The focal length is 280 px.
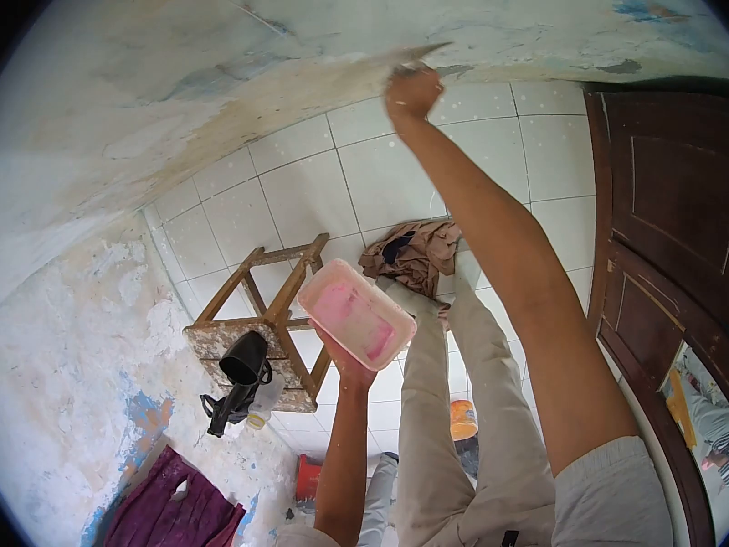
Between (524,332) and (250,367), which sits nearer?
(524,332)

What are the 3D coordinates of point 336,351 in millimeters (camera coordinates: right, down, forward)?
(-48, 129, 454)

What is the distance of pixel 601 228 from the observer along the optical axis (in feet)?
2.505

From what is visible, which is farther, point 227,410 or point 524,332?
point 227,410

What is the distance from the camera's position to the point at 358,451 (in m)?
0.388

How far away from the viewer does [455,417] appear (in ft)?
3.994

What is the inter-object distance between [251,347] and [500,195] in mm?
505

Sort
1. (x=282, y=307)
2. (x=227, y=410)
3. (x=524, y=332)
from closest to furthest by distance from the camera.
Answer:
(x=524, y=332) < (x=227, y=410) < (x=282, y=307)

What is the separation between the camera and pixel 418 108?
29.9 cm

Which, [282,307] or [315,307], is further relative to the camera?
[282,307]

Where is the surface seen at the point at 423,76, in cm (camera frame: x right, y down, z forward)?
(7.4, -26.0, 29.6)

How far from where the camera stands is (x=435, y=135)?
28.6cm

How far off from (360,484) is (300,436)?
5.364ft

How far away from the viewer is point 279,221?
0.990m

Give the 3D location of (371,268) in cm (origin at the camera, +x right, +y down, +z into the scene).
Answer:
(2.4, -1.8, 100.0)

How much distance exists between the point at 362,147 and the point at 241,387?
75.9cm

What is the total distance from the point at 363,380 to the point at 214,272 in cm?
100.0

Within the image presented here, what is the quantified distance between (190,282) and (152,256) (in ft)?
0.804

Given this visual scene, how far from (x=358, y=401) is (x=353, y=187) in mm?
677

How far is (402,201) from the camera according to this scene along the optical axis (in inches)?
35.27

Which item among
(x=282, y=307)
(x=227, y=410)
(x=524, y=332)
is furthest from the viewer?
(x=282, y=307)

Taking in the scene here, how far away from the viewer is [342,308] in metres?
0.511

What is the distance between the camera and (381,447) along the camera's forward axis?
168.6 cm
